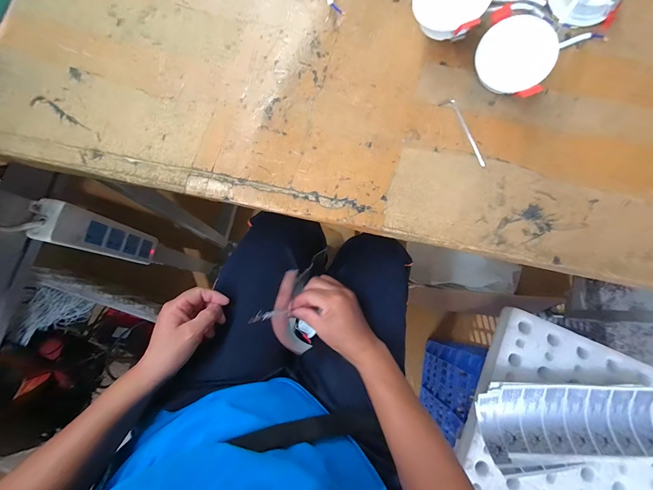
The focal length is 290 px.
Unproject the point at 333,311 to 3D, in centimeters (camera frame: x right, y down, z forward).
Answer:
(0.9, 8.0, 35.6)

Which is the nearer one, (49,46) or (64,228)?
(49,46)

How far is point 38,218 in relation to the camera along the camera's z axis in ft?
1.218

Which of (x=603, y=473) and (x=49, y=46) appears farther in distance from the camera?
(x=603, y=473)

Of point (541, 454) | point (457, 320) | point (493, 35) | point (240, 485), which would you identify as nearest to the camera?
point (240, 485)

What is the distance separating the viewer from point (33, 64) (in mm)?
319

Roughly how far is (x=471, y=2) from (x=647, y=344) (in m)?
1.326

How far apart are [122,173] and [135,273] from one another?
131.4 centimetres

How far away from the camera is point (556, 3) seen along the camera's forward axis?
1.116ft

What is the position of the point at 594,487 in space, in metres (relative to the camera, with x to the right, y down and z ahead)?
(0.496, 0.450, 0.543)

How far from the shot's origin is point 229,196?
0.299m

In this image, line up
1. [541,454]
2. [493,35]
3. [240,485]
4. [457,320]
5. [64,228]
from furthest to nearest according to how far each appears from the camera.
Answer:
[457,320]
[541,454]
[64,228]
[493,35]
[240,485]

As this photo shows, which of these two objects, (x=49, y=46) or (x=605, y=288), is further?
(x=605, y=288)

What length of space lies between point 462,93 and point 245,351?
0.411 meters

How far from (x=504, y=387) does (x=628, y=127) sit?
46.7 cm

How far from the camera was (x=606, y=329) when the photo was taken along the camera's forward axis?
994 mm

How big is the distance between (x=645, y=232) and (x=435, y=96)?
0.251 metres

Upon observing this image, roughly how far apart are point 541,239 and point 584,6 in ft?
0.885

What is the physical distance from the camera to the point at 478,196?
11.80 inches

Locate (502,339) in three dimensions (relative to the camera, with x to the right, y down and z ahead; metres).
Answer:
(0.355, 0.191, 0.592)

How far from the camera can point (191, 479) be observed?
228mm

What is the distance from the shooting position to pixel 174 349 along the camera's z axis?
32.4 centimetres

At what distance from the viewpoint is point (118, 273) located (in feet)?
4.390
